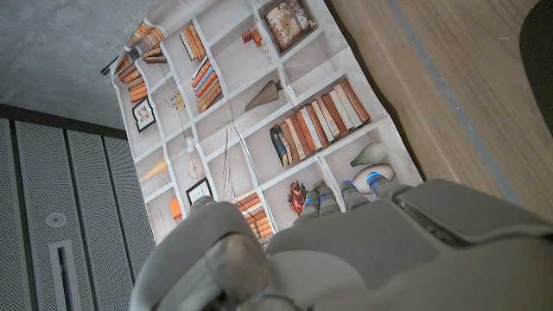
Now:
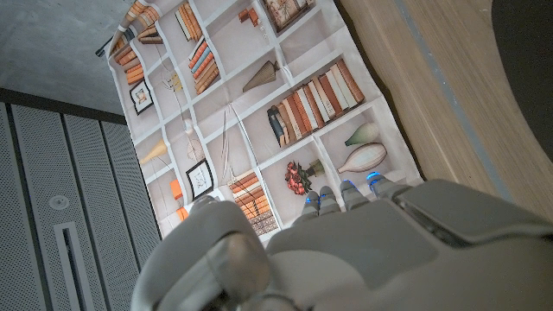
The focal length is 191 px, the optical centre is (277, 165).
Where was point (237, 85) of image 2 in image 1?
[239, 104]
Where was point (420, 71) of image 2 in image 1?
[430, 94]
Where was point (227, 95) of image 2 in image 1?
[230, 114]
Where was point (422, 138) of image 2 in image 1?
[432, 161]
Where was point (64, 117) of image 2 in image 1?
[67, 133]
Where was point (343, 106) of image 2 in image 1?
[348, 126]
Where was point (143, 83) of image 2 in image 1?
[145, 101]
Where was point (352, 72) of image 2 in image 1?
[357, 92]
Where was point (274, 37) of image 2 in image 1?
[277, 57]
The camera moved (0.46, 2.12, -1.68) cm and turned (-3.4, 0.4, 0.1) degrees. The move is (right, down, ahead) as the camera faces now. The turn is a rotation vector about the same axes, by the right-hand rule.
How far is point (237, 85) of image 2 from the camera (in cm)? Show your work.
Match in image 1: (239, 104)
Lens distortion: small, but non-square pixels can throw off triangulation
Depth by eye ≈ 63.5 cm
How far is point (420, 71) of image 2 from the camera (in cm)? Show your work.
Match in image 1: (430, 94)
Lens distortion: small, but non-square pixels can throw off triangulation
Depth by eye ≈ 31.8 cm
